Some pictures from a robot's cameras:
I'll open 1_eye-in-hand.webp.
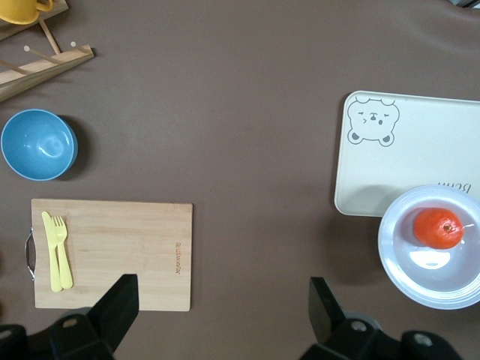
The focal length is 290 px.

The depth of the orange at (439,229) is 0.512m.
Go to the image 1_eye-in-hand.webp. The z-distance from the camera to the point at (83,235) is 0.607m.
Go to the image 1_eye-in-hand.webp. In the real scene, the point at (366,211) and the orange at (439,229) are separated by 0.148m, point to point.
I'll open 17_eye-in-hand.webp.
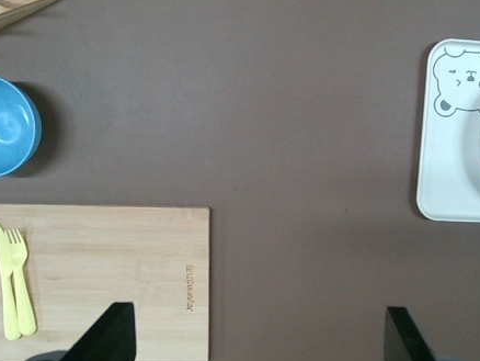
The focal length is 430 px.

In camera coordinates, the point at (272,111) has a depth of 0.613m.
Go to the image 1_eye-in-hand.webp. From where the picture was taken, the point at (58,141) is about 0.581m away.
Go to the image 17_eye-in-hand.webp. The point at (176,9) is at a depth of 0.606m.
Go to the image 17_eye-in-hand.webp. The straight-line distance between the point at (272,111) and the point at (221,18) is 0.150m.
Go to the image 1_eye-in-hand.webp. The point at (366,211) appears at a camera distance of 0.638m.
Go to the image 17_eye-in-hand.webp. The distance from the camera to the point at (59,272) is 0.647m.
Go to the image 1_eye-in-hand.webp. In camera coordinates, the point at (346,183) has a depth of 0.631m.
